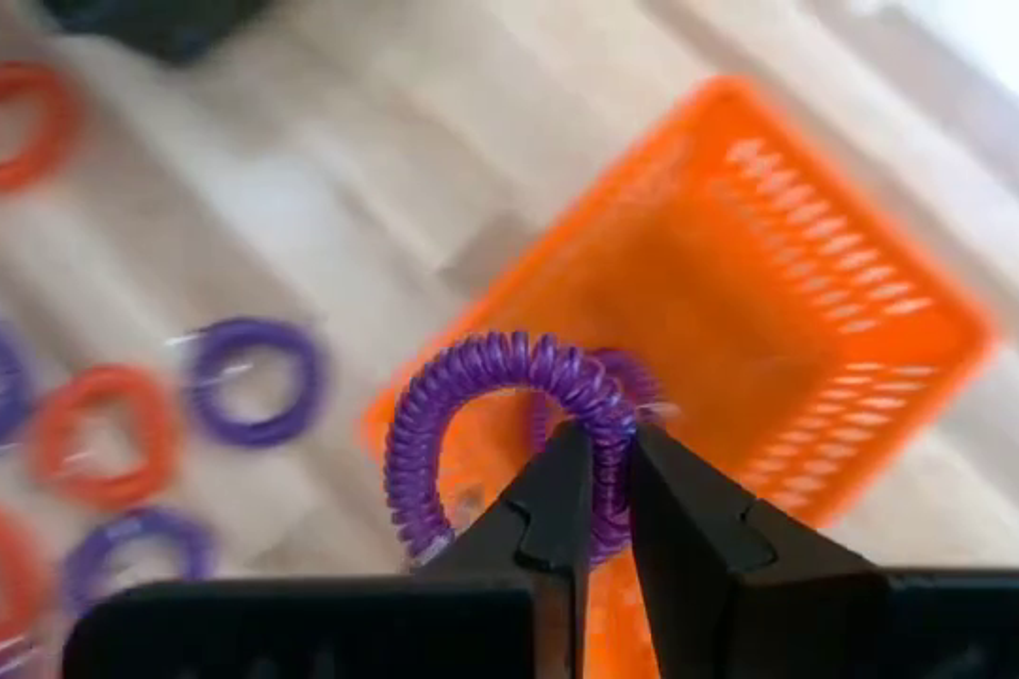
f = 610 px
Which half, bottom or top, does the orange basket near (727, 266) occupy after the frame is given a three-quarter turn anticlockwise?
Options: bottom | top
=> bottom
To grab the orange keychain near (112, 493), should the gripper move toward the left or right side of the image?
Options: right | left
=> left
Would the NumPy slice img[:, :img.shape[1] // 2] include the part of the orange basket near (727, 266)?
Options: no | yes
=> no
